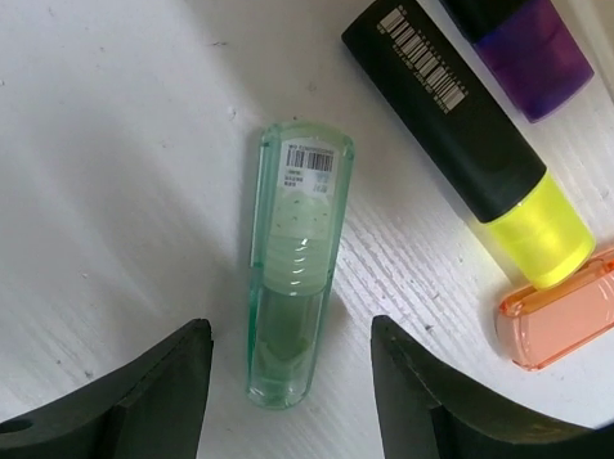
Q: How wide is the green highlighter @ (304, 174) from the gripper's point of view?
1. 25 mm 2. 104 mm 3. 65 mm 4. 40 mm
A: 1. 25 mm
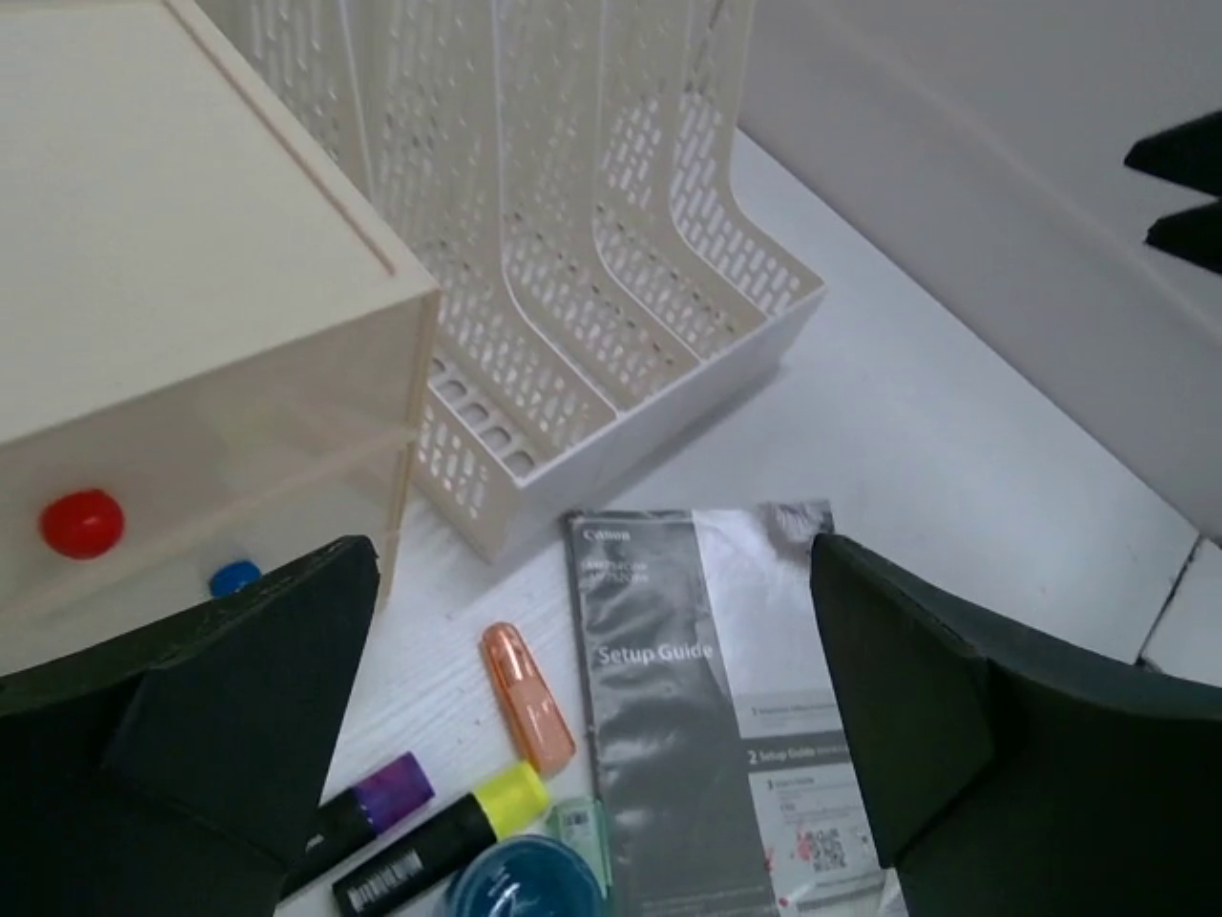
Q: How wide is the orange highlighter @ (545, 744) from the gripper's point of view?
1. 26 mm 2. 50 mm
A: 1. 26 mm
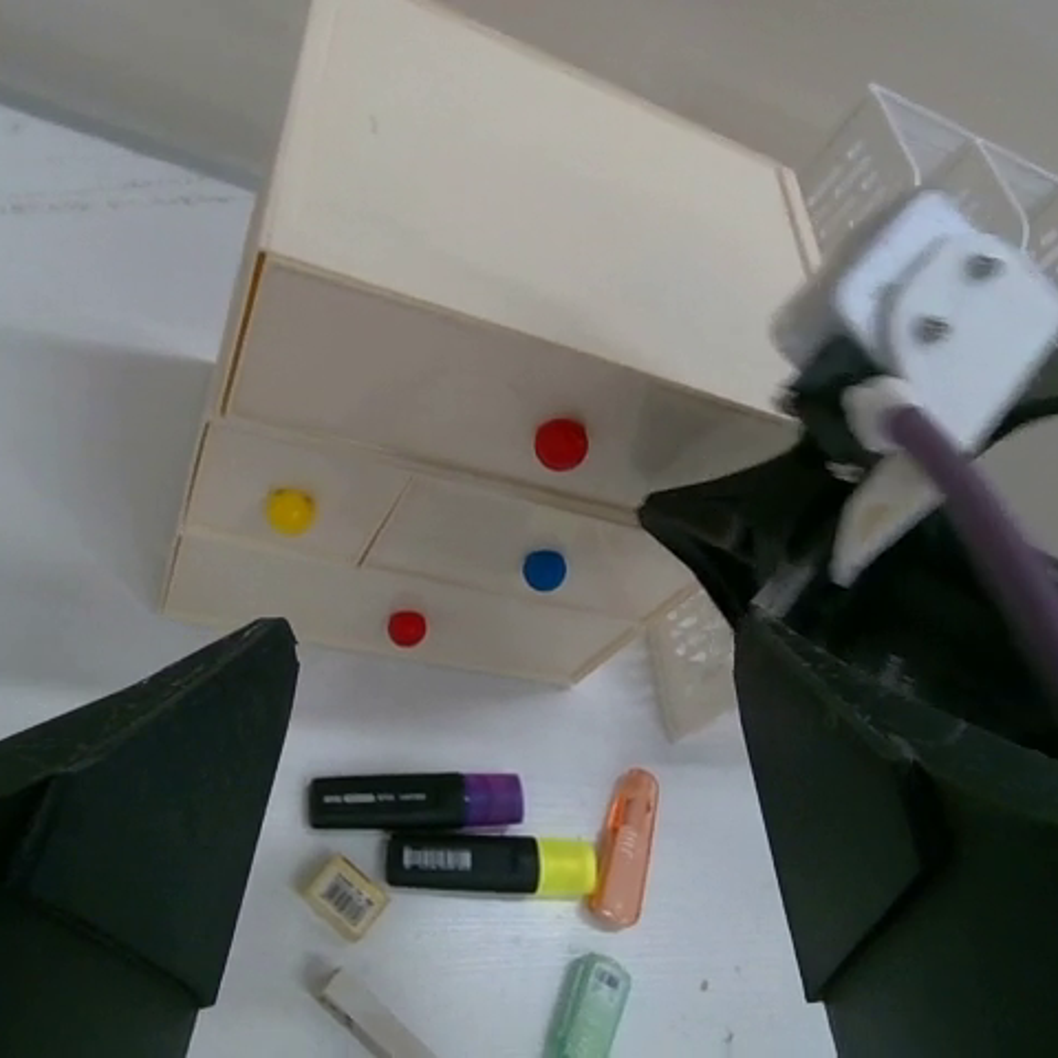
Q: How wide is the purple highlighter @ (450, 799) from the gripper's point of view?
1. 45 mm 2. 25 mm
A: 2. 25 mm
